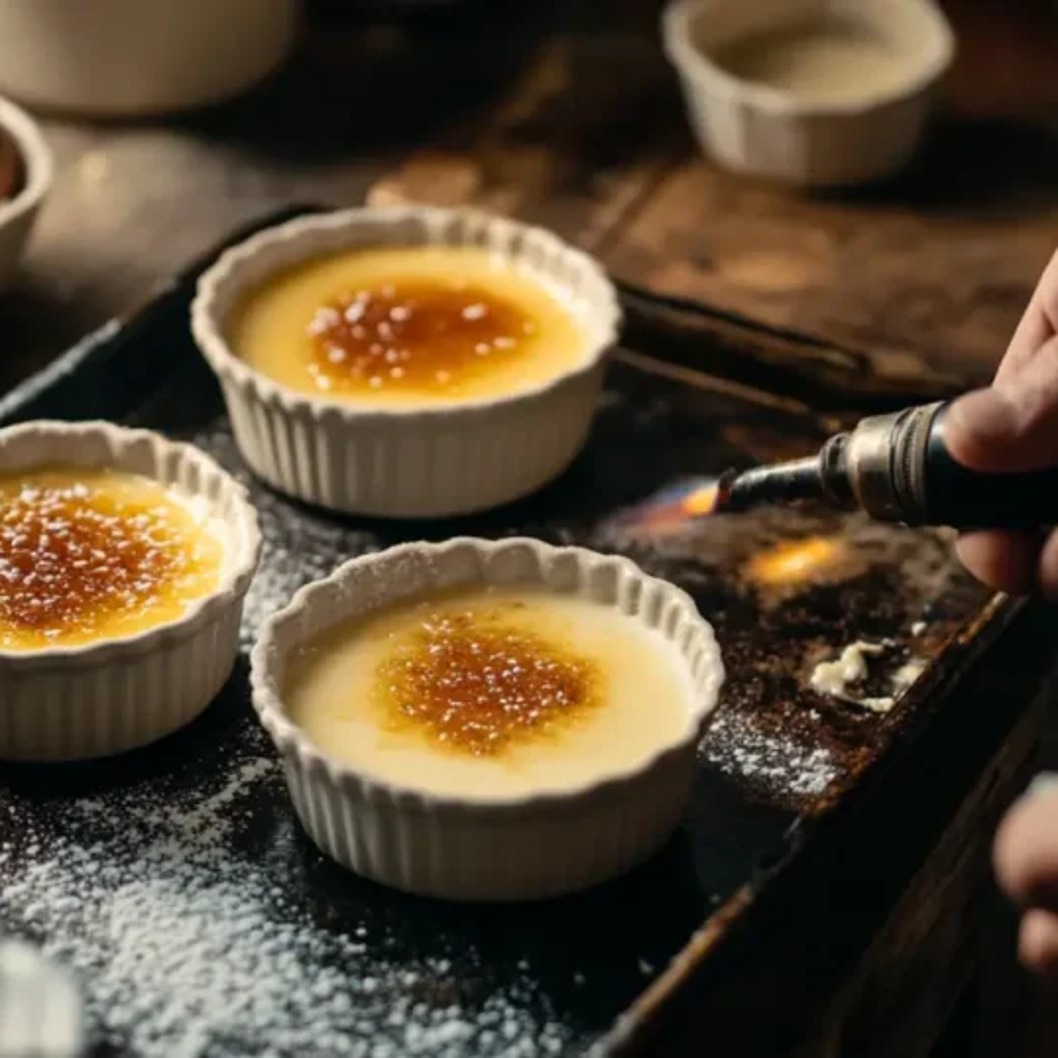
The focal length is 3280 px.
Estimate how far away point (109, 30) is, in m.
1.051
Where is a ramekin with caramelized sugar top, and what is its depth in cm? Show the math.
Position in the image: (498, 813)
Opposite edges: (260, 720), (695, 744)
Size in pixels = sqrt((695 - 260)^2 + (744 - 720)^2) = 436 px
Physical size: about 9.9 cm
Depth = focal length * physical size / size in pixels = 3280 * 9.9 / 436 = 74.5 cm
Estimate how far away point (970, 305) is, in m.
0.979
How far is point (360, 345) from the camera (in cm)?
90.9
